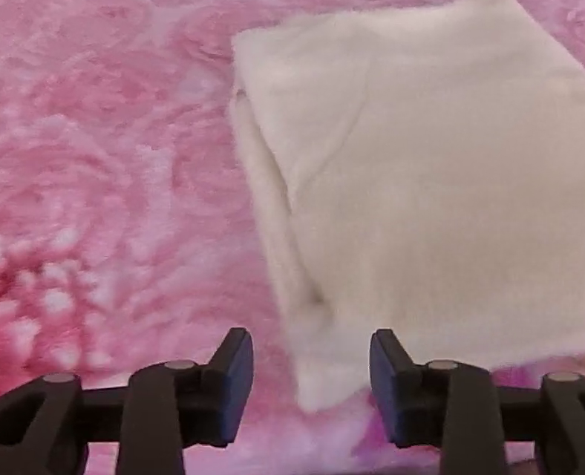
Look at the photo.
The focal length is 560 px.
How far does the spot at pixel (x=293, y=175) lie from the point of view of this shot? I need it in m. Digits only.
0.244
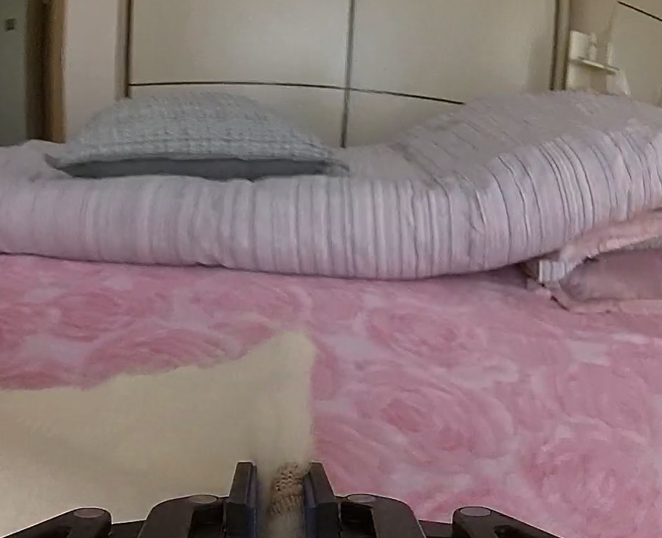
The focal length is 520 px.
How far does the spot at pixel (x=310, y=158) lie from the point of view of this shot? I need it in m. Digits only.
0.745
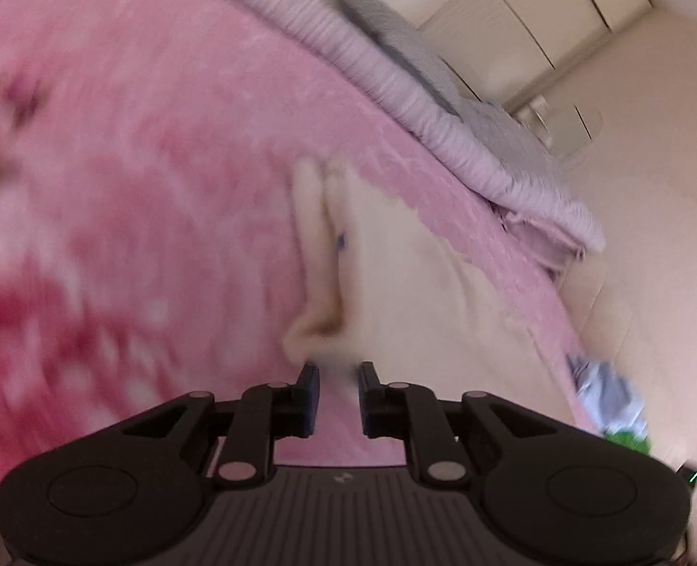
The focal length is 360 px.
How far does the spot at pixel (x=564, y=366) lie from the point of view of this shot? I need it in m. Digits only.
0.752
